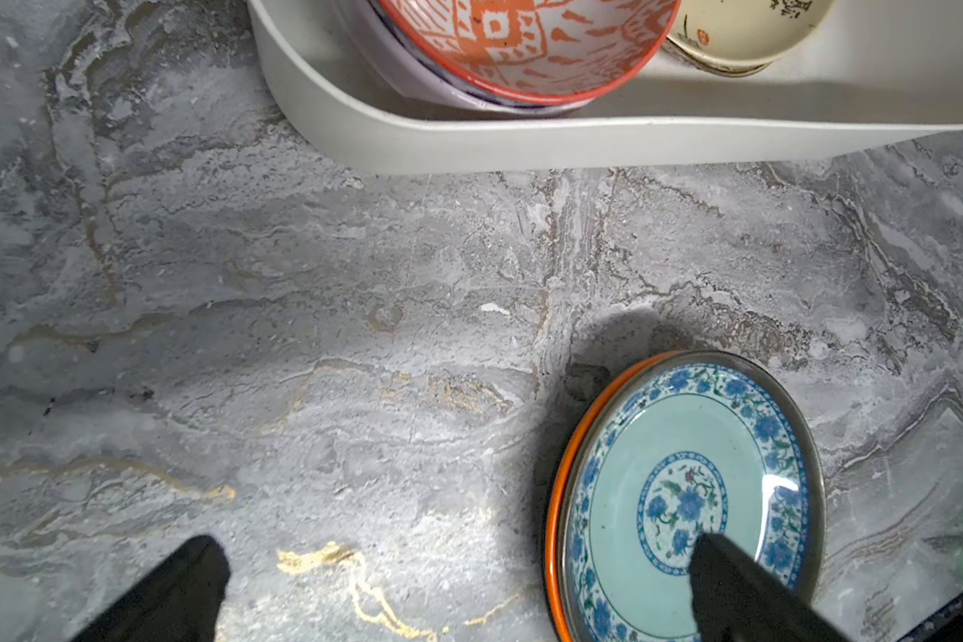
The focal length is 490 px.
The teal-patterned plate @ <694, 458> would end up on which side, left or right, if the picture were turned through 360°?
Right
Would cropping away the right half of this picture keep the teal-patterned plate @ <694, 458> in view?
No
